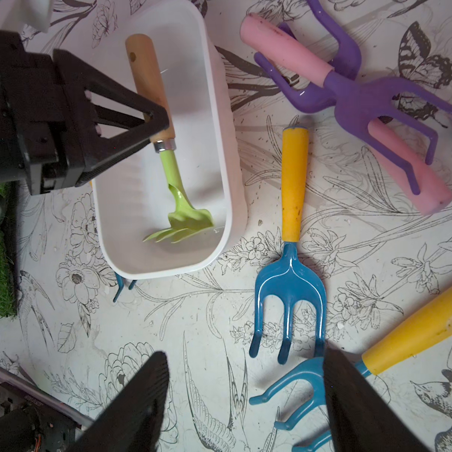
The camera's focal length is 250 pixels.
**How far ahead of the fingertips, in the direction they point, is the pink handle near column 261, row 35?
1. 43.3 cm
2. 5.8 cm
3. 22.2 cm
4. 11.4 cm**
3

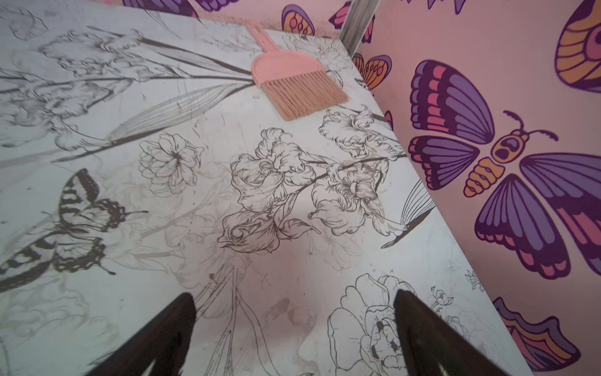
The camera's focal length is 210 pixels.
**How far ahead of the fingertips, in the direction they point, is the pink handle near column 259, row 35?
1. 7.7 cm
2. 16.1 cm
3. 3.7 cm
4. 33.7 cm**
4

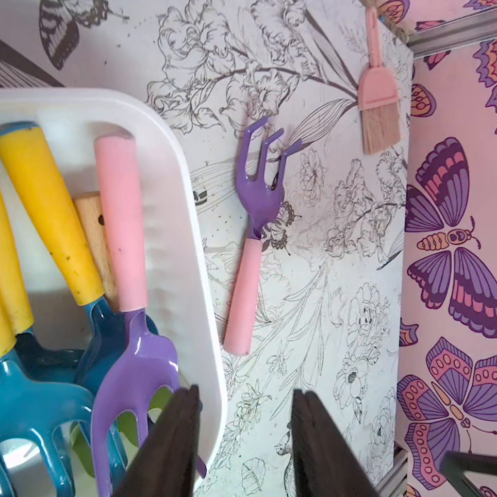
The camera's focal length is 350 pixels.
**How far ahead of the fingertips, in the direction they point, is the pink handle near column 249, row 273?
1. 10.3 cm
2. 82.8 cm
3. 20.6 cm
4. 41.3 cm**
3

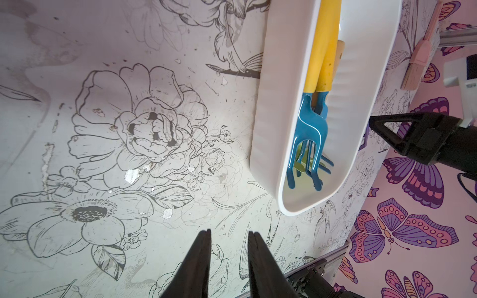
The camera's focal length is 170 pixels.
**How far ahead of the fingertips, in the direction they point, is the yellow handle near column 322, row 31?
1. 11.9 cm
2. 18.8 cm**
1

